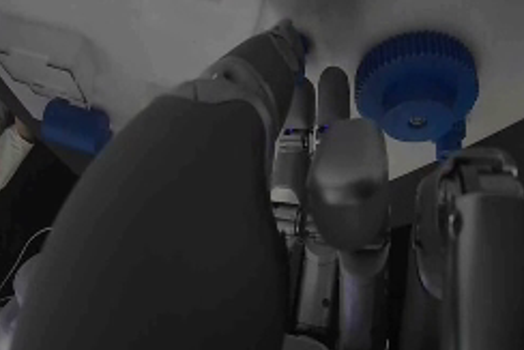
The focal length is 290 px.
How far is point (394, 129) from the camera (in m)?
0.133
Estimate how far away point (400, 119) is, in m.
0.125
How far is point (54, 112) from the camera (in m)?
0.233
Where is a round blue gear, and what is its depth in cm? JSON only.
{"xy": [417, 84], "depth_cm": 11.0}
